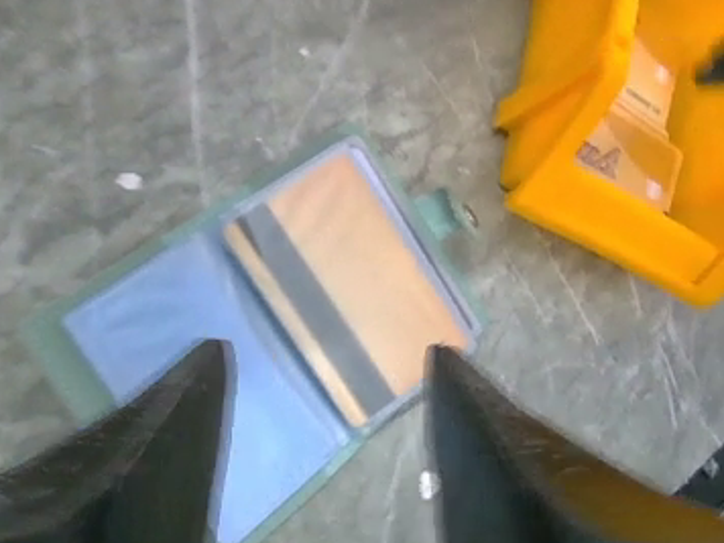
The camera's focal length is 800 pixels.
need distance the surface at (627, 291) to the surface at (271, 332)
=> The segment joining the surface at (627, 291) and the surface at (271, 332) has a length of 196 mm.
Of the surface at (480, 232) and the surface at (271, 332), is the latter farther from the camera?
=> no
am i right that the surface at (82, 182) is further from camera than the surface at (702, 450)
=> no
